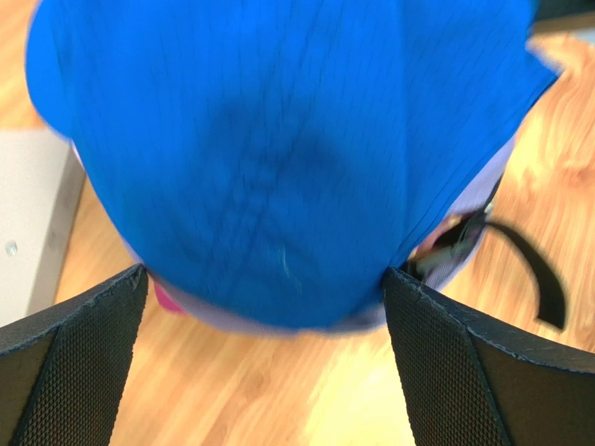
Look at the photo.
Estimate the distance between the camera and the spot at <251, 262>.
13.3 cm
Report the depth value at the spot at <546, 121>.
39.3 cm
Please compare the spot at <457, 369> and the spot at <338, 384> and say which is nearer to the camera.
the spot at <457, 369>
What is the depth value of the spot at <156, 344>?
28.3 cm
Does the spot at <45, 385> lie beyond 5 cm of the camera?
yes
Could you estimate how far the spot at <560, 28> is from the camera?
19.0 cm
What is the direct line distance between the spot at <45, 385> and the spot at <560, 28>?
23.6 cm
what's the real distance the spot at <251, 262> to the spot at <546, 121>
37.4 cm
